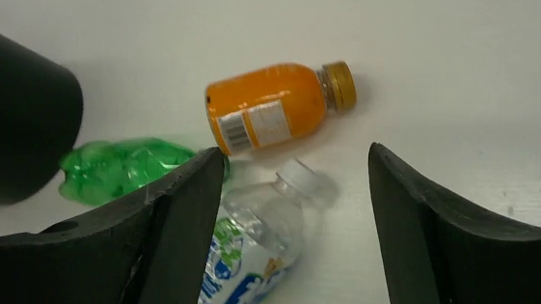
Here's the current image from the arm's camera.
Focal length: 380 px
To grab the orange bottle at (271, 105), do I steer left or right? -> left
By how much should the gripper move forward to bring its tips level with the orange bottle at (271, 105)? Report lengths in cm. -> 10.7
